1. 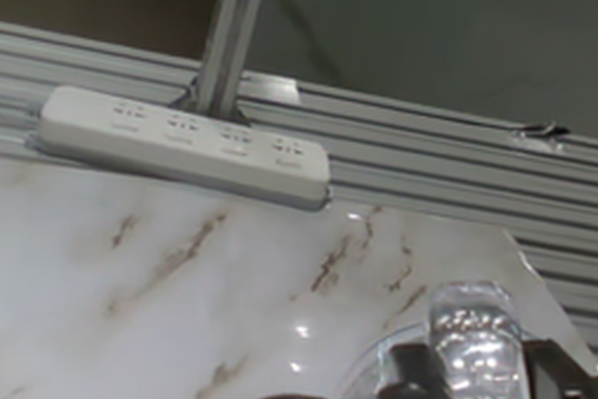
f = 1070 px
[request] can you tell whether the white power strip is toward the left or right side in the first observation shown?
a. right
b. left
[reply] b
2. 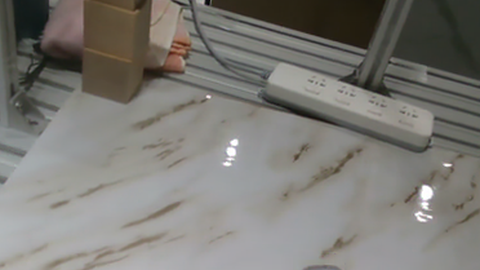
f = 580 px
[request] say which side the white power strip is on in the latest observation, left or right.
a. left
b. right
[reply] b
